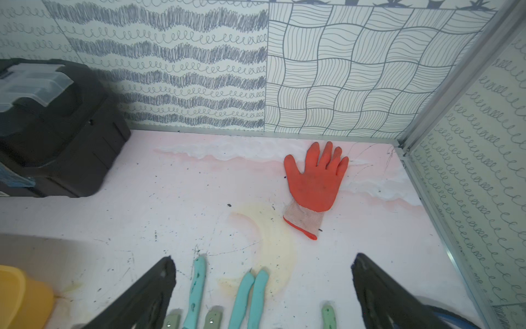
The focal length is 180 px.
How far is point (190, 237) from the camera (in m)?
0.33
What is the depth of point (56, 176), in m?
0.31
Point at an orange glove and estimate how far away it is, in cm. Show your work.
Location: (315, 185)
Edges: (287, 177), (335, 196)
Size in the image = sqrt((335 - 287)^2 + (196 - 177)^2) = 52 px
Physical size ≈ 10.5 cm
Depth = focal length * physical size / size in the image = 180 * 10.5 / 52 = 36.3 cm
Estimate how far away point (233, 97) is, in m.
0.45
